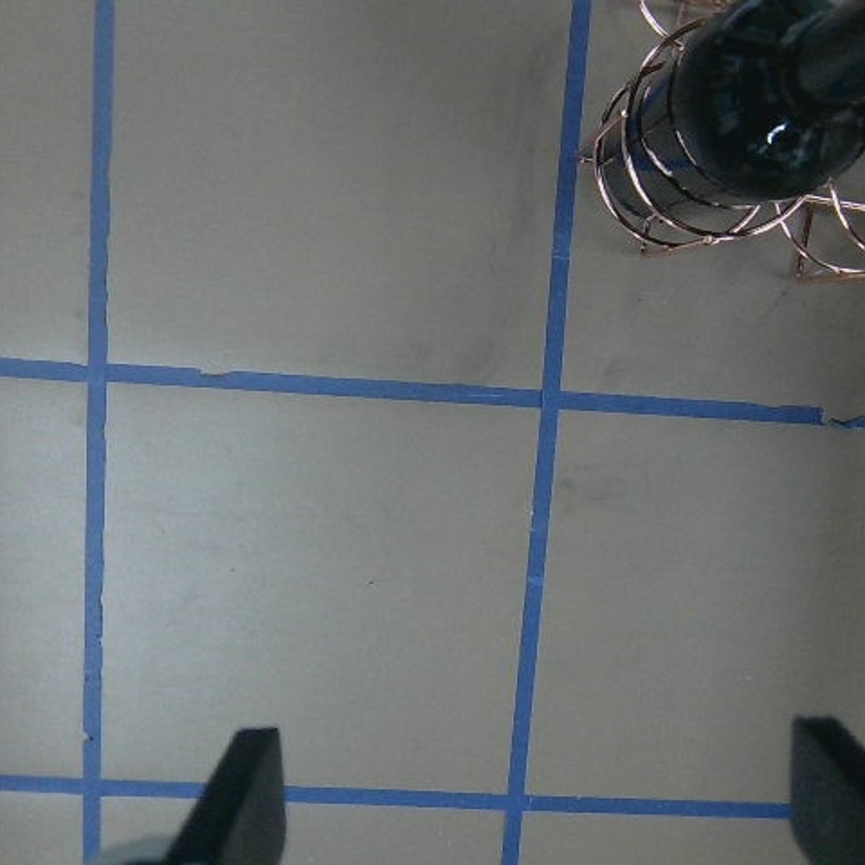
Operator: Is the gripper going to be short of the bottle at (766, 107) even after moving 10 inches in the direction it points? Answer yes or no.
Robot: no
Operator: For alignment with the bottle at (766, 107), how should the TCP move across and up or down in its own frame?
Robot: right by 81 millimetres / up by 151 millimetres
